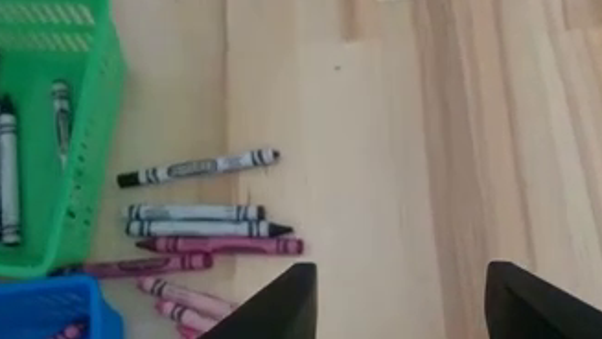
left or right: which way should the maroon crayon at 161,244 move to be centred horizontally in the shot? Answer: Right
Would the pink crayon at 157,286 need to be nudged right or left to be horizontally centred in the image? Answer: Right
Up or down: which image direction moves the gripper away from the pink crayon at 157,286? Answer: Up
If we drive the gripper forward 0.11 m, do the fingertips go past the point where they'd be even with the maroon crayon at 161,244? Answer yes or no. Answer: No
